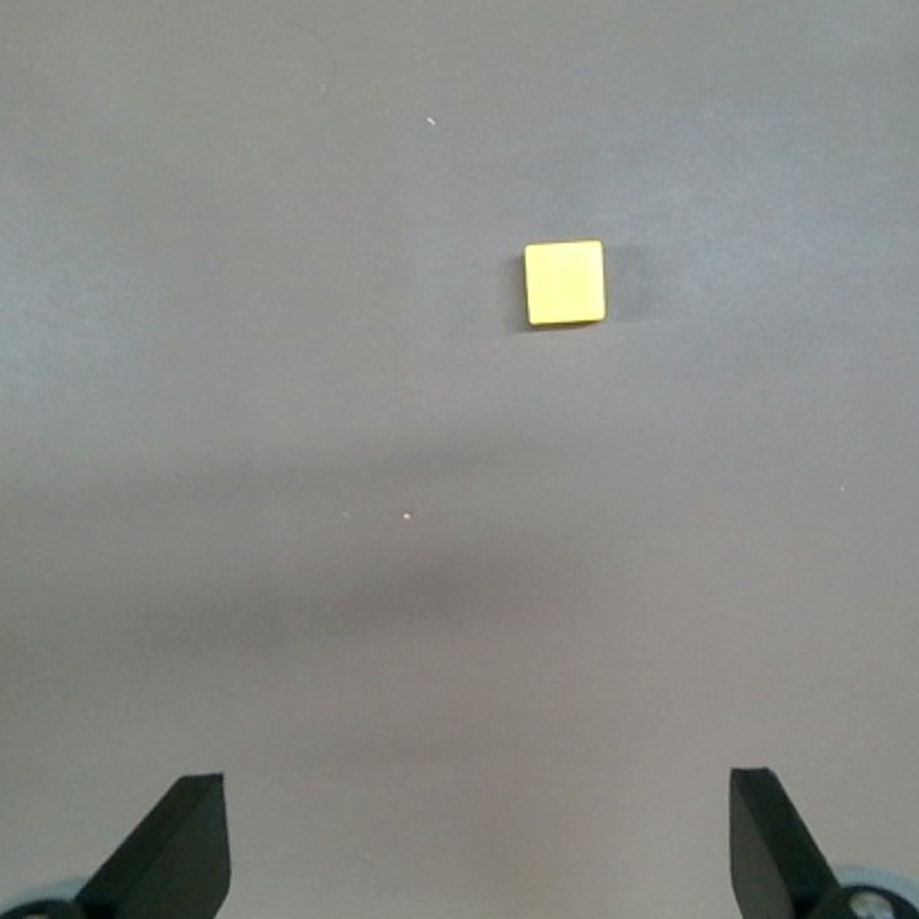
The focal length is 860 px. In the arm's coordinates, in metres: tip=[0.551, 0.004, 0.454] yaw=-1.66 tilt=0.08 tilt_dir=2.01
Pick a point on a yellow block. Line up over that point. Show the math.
Yellow block: pixel (562, 272)
Going straight down, the gripper lands at: (555, 461)
Gap right in the picture ≈ 0.007 m
Gap up in the picture ≈ 0.129 m
Picture right, in the arm's axes = (cos(yaw), sin(yaw)) = (cos(-1.66), sin(-1.66)) = (-0.089, -0.996)
Picture up, in the arm's axes = (-sin(yaw), cos(yaw)) = (0.996, -0.089)
Move = gap right · picture right + gap up · picture up = 0.007 · (-0.089, -0.996) + 0.129 · (0.996, -0.089) = (0.128, -0.018) m
Target = tip + move = (0.551, 0.004) + (0.128, -0.018) = (0.679, -0.014) m
Length of the move = √(0.128² + (-0.018)²) = 0.129 m
Already lined up (within 0.02 m)? 0.129 ≥ 0.02, so no
